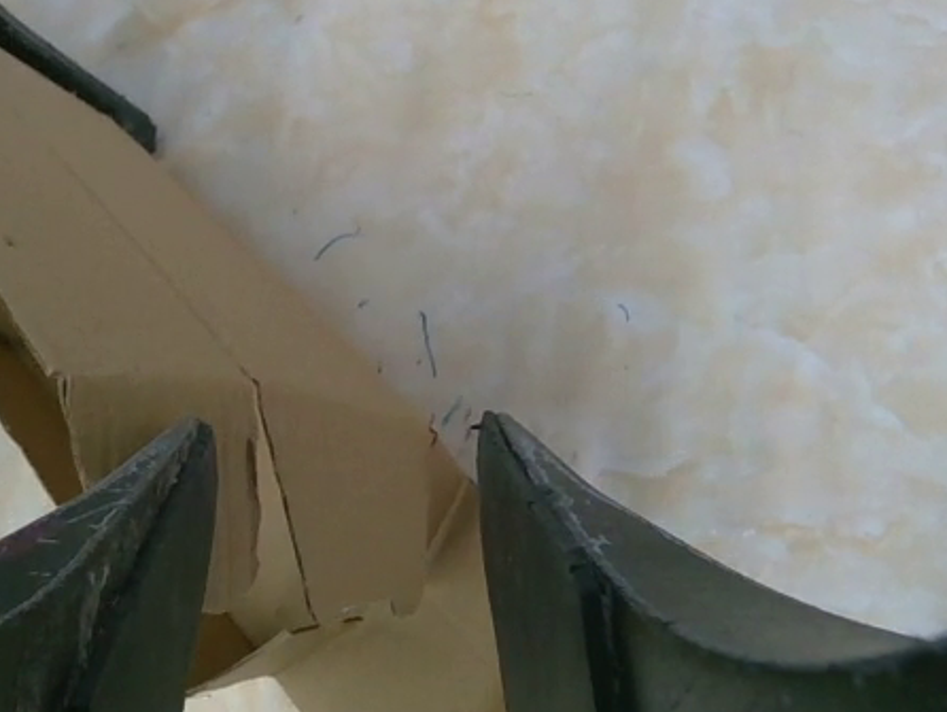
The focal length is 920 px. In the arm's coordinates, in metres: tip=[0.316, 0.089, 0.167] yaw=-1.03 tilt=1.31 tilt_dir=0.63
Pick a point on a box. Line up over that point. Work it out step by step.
Box: at (122, 324)
Spot straight below the gripper: (509, 572)
Gap right in the image ≈ -0.044 m
Gap up in the image ≈ 0.025 m
Image right, in the arm's axes = (cos(yaw), sin(yaw)) = (cos(-1.03), sin(-1.03)) = (0.515, -0.857)
Image up, in the arm's axes = (-sin(yaw), cos(yaw)) = (0.857, 0.515)
Move = gap right * image right + gap up * image up = -0.044 * (0.515, -0.857) + 0.025 * (0.857, 0.515) = (-0.001, 0.051) m
Goal = tip + move = (0.316, 0.089) + (-0.001, 0.051) = (0.315, 0.140) m
Distance to move = sqrt((-0.001)^2 + 0.051^2) = 0.051 m
Lined up before the move (within 0.02 m)? 0.051 >= 0.02, so no
